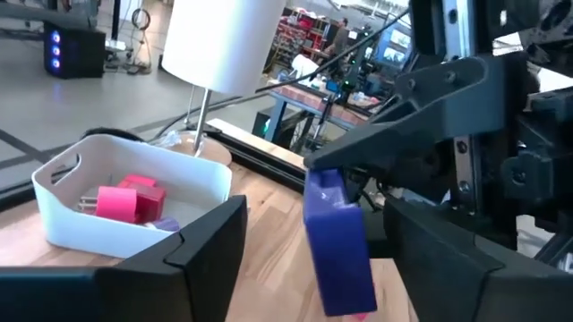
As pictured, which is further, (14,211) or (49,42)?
(49,42)

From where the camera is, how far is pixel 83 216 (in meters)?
0.298

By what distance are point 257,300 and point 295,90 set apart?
1.523 metres

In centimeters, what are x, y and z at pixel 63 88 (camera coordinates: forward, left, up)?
(272.7, 214.2, 71.5)

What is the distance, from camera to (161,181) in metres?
0.438

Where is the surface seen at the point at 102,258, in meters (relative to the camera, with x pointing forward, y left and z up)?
(0.324, 0.209, -0.108)

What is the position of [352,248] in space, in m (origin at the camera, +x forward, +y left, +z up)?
(0.082, -0.018, -0.024)

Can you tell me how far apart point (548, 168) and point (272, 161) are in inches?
21.61

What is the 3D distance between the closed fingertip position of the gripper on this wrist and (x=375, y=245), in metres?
0.034

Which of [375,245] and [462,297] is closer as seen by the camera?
[462,297]

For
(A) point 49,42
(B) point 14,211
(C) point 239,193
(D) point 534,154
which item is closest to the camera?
(D) point 534,154

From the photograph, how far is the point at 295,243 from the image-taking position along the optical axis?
455mm

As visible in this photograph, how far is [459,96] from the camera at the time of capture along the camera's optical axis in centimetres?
11.3

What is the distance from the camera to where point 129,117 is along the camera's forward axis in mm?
2637

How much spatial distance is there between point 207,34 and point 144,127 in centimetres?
243.7

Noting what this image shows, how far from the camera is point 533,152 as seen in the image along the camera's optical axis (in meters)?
0.123

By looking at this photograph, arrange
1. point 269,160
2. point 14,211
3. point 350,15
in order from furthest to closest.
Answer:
point 350,15 > point 269,160 > point 14,211

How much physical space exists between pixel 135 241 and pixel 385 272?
1.196ft

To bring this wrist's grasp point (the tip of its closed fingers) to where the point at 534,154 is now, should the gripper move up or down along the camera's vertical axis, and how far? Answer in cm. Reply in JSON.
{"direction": "up", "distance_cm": 2.3}

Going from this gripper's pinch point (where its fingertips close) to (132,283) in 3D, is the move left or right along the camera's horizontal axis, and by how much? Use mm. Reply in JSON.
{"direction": "left", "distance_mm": 33}

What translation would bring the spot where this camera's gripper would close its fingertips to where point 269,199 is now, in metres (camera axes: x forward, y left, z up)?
(0.437, 0.046, -0.048)

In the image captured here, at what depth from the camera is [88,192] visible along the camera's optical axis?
0.389 metres

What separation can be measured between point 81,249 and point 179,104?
10.674 feet

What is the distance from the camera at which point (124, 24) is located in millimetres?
3710

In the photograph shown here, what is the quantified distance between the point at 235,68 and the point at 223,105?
10.833 ft

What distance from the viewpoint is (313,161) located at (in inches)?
4.68

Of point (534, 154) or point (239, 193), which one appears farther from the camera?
point (239, 193)
